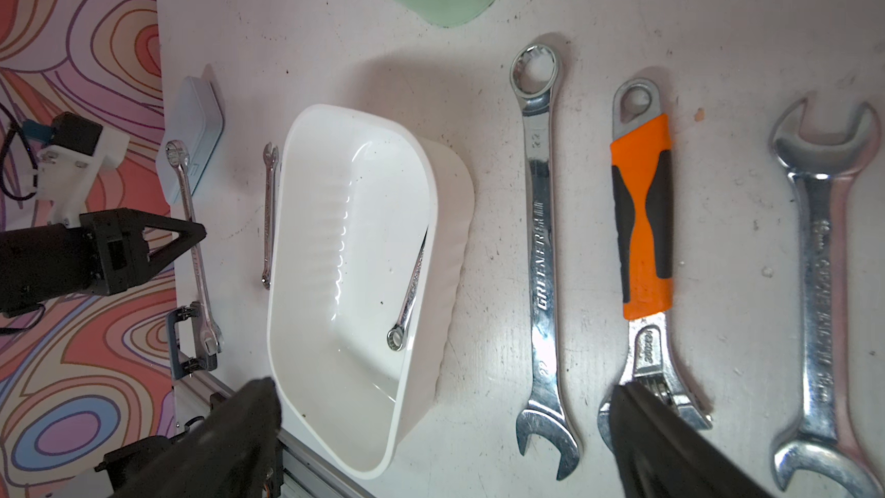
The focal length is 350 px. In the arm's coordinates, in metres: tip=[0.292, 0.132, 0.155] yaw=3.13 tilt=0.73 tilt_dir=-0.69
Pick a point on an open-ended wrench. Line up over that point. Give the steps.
Open-ended wrench: pixel (818, 446)
Spot straight below the gripper: (589, 286)
Offset right in the picture ≈ 0.102 m
Offset up in the picture ≈ -0.053 m
Picture right, in the arm's axes = (cos(yaw), sin(yaw)) = (cos(3.13), sin(3.13)) = (-1.000, 0.012)
Picture up, in the arm's axes = (-sin(yaw), cos(yaw)) = (-0.012, -1.000)
Move = offset right * picture right + offset up * picture up = 0.102 * (-1.000, 0.012) + (-0.053) * (-0.012, -1.000) = (-0.101, 0.054) m
New position = tip + move = (0.292, 0.132) + (-0.101, 0.054) = (0.191, 0.186) m
Length of the move = sqrt((-0.101)^2 + 0.054^2) = 0.115 m
Lined up to begin with (within 0.02 m)? 0.115 >= 0.02, so no
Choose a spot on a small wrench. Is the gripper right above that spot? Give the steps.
Small wrench: pixel (270, 155)
Spot straight below the gripper: (589, 286)
Offset right in the picture ≈ -0.375 m
Offset up in the picture ≈ 0.095 m
Picture right, in the arm's axes = (cos(yaw), sin(yaw)) = (cos(3.13), sin(3.13)) = (-1.000, 0.012)
Picture up, in the arm's axes = (-sin(yaw), cos(yaw)) = (-0.012, -1.000)
Move = offset right * picture right + offset up * picture up = -0.375 * (-1.000, 0.012) + 0.095 * (-0.012, -1.000) = (0.374, -0.100) m
New position = tip + move = (0.292, 0.132) + (0.374, -0.100) = (0.666, 0.032) m
Length of the move = sqrt(0.374^2 + (-0.100)^2) = 0.387 m
Lined up (within 0.02 m)? 0.387 >= 0.02, so no
